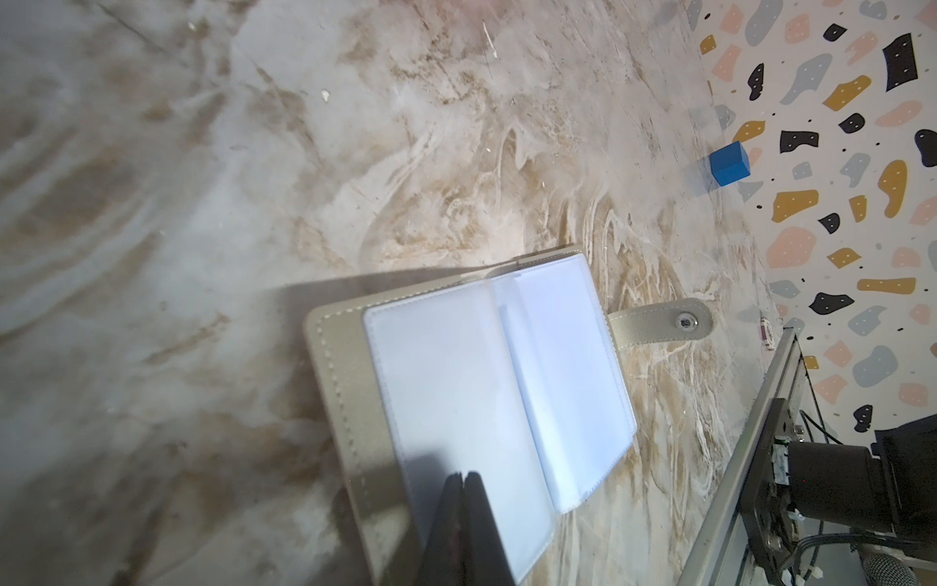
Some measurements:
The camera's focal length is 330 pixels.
Q1. Which horizontal and vertical shift centers the end effector on the open card holder @ column 338, row 370?
A1. 1.3 inches left, 1.3 inches up

Q2. what's the forward distance to the open card holder @ column 338, row 370 from the fingertips along the gripper's axis
A2. roughly 0.4 inches

